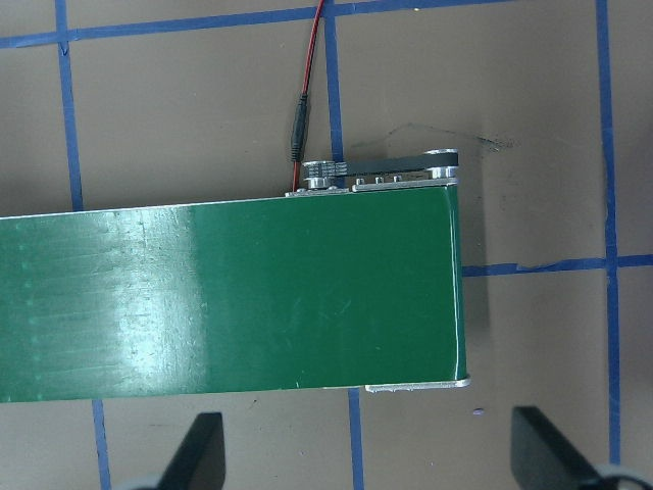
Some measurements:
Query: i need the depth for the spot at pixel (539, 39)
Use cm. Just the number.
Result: 40.9
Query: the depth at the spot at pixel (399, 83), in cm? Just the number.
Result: 41.6
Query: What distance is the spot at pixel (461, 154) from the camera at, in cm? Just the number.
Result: 41.9
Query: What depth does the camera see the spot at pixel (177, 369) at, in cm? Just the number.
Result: 37.2
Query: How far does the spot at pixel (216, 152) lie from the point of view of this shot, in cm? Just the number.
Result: 42.7
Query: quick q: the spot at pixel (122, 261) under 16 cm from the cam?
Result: No.
